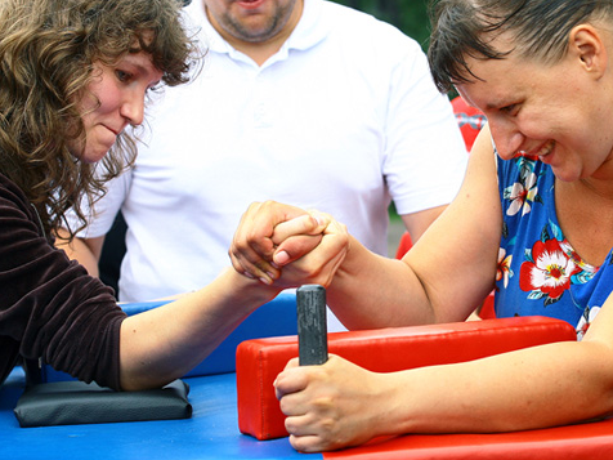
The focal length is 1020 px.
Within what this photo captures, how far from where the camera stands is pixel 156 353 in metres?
1.90

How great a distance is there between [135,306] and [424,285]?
679mm

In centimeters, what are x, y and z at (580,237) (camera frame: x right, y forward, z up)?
(57, 211, -2)

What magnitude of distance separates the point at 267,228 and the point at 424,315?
1.77 feet

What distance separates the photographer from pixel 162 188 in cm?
308

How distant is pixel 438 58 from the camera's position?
79.8 inches

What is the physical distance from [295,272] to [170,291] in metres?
1.07

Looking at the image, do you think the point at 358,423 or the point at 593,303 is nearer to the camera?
the point at 358,423

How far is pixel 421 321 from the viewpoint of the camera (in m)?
2.39

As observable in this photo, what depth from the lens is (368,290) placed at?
2351 mm

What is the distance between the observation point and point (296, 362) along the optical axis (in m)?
1.63

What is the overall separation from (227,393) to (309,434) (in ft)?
1.72

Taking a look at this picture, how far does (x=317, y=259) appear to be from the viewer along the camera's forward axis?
214 centimetres

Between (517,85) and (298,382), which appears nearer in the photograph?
(298,382)

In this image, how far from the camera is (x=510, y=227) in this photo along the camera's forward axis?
7.58ft

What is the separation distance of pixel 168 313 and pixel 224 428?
32 cm

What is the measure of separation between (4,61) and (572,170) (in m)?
1.13

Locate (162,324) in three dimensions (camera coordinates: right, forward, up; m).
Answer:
(-0.27, 1.92, -0.18)

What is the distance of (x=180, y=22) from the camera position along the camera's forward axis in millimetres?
2274

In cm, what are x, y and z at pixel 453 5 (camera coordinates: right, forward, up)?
(29, 199, 44)
